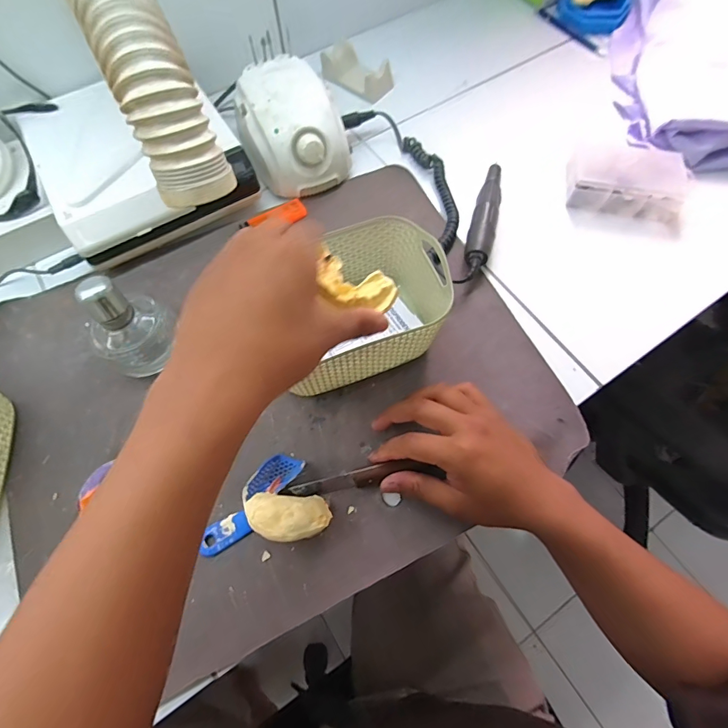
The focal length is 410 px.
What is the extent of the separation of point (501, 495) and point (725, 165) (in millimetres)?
509

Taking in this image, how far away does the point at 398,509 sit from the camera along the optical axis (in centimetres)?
34.8

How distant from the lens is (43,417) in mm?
383

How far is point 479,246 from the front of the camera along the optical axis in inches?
16.57

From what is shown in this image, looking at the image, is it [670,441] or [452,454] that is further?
[670,441]

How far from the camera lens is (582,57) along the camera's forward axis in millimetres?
595

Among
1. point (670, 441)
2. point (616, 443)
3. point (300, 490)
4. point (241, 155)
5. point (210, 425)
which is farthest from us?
point (616, 443)

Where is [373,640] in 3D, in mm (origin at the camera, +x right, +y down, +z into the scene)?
(13, 353, 526)

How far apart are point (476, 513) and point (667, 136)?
1.606 ft

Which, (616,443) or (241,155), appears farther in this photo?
(616,443)

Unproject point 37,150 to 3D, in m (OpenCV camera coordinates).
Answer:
(-0.342, -0.223, 0.432)

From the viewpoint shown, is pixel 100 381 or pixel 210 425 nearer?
pixel 210 425

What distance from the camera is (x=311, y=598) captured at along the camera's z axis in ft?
1.054

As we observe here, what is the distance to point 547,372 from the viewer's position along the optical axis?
394 millimetres

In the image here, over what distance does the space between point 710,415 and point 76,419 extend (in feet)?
3.379

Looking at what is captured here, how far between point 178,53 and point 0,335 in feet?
1.045

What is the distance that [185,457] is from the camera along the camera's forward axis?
0.182 metres

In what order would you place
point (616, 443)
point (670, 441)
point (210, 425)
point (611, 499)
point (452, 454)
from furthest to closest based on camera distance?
1. point (611, 499)
2. point (616, 443)
3. point (670, 441)
4. point (452, 454)
5. point (210, 425)

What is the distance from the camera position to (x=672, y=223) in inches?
18.01

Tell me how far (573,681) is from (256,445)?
1018mm

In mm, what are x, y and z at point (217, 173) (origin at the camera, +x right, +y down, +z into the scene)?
(-120, -157, 339)

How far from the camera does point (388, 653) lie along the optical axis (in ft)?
1.660

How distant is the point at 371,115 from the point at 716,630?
601 mm
